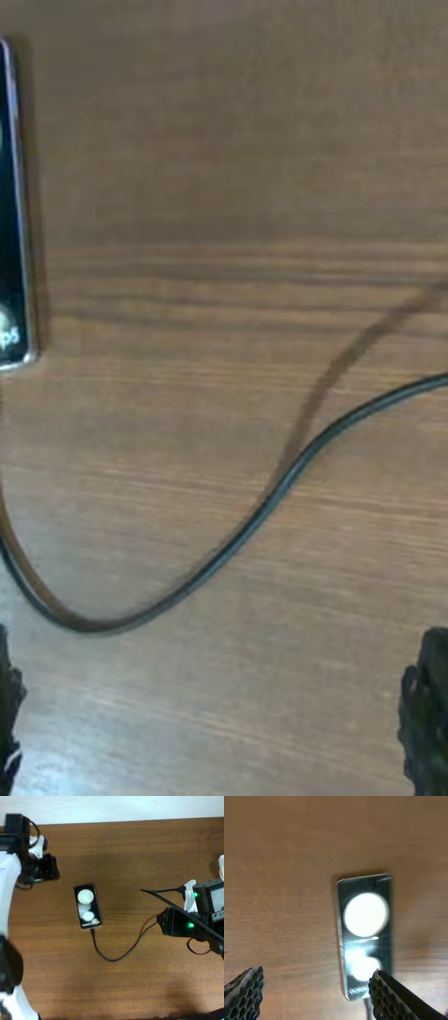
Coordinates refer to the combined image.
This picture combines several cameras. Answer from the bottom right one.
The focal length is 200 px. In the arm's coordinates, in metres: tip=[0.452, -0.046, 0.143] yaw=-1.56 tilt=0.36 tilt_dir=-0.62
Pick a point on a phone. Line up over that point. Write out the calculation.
Phone: pixel (366, 936)
Going straight down, the gripper lands at: (292, 917)
Offset right in the image ≈ 0.091 m
Offset up in the image ≈ -0.027 m
Image right, in the arm's axes = (cos(yaw), sin(yaw)) = (cos(-1.56), sin(-1.56)) = (0.011, -1.000)
Image up, in the arm's axes = (-sin(yaw), cos(yaw)) = (1.000, 0.011)
Move = offset right × image right + offset up × image up = 0.091 × (0.011, -1.000) + (-0.027) × (1.000, 0.011) = (-0.026, -0.091) m
Goal = tip + move = (0.452, -0.046) + (-0.026, -0.091) = (0.426, -0.137) m
Distance to move = √((-0.026)² + (-0.091)²) = 0.095 m
Already lined up (within 0.02 m)? 0.095 ≥ 0.02, so no
